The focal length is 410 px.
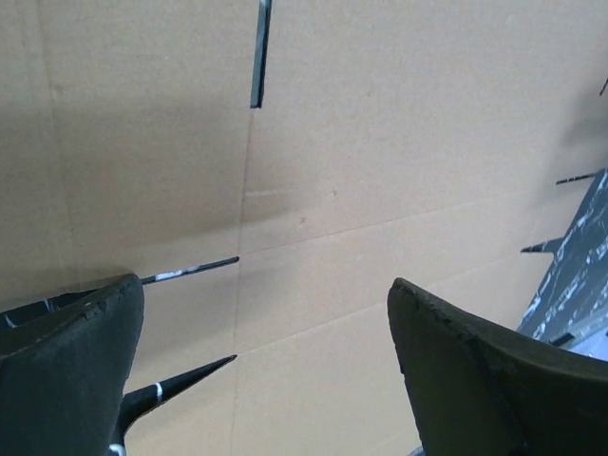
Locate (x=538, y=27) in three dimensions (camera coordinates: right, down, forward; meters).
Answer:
(0.113, -0.097, 0.207)

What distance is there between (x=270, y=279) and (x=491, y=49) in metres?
0.146

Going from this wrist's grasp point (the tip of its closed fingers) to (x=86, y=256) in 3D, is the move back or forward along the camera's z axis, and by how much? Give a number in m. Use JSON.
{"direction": "back", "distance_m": 0.020}

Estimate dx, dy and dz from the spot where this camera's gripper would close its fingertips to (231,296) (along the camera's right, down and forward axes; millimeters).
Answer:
(-17, 11, 27)

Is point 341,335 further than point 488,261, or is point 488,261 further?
point 488,261

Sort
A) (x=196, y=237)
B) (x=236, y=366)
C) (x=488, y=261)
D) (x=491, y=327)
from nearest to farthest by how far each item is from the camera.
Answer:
1. (x=491, y=327)
2. (x=196, y=237)
3. (x=236, y=366)
4. (x=488, y=261)

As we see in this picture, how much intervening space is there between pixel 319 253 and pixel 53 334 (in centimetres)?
12.8

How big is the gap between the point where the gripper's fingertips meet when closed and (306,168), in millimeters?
48

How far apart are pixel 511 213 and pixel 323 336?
16.1 centimetres

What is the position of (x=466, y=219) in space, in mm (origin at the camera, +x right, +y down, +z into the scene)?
(99, -5, 261)

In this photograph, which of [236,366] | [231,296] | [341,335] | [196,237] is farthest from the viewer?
[341,335]

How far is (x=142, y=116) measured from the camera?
0.117 m

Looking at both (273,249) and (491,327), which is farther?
(273,249)

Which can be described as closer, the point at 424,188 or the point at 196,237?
the point at 196,237

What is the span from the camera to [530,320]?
0.456 m

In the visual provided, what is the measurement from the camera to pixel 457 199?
242 millimetres

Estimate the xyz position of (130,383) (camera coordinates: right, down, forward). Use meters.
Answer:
(-0.073, 0.065, 0.166)

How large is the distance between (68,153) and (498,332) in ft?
0.391

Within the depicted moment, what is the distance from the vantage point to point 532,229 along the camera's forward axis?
1.080 ft

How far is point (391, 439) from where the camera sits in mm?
390

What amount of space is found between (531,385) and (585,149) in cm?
30.3

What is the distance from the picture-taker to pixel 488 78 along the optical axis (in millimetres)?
204

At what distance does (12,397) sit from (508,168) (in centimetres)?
26.8

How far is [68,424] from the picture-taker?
8.8 cm

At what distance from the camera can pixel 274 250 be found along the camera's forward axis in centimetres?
17.7

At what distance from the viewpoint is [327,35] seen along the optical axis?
0.463ft

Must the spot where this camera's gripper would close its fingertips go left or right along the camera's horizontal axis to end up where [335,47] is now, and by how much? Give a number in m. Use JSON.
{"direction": "right", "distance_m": 0.026}
